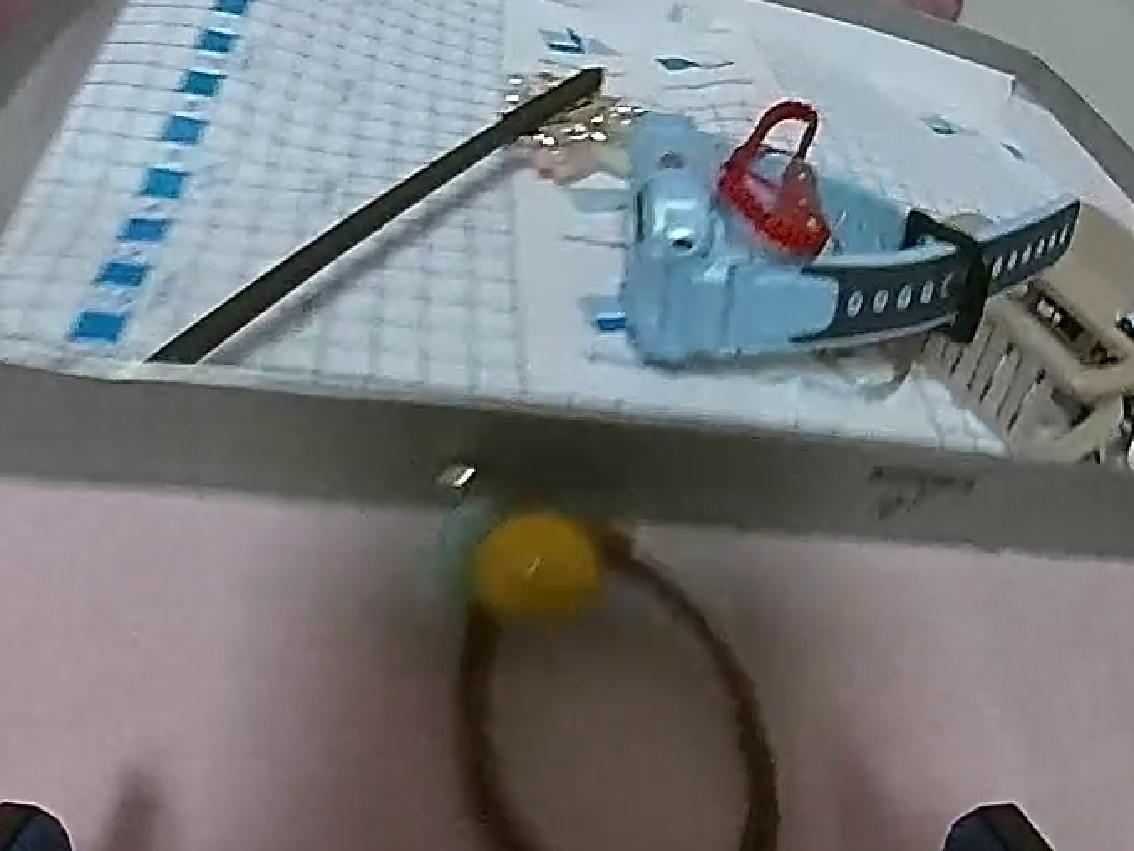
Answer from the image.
Prompt: To push the yellow bead seen at (x=538, y=563) closer to the blue watch, which way in the camera image should the gripper shove it, right or left?
Response: right

Prompt: Reading this photo right to left, which comes first, the yellow bead seen at (x=538, y=563) or the blue watch?
Response: the blue watch

